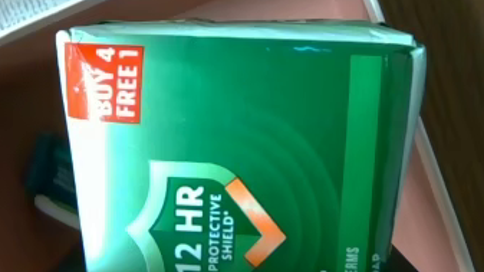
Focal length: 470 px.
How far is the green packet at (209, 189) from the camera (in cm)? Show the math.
Actual size: about 4.6 cm
Edges: (78, 189), (398, 189)
Size in the image = 398 - 78 = 320 px
Distance from the camera = focal length * actual size / size in the image = 470 * 4.6 / 320 = 6.8 cm
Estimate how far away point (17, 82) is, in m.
0.250
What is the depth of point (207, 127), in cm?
6.4
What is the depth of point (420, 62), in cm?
6.2
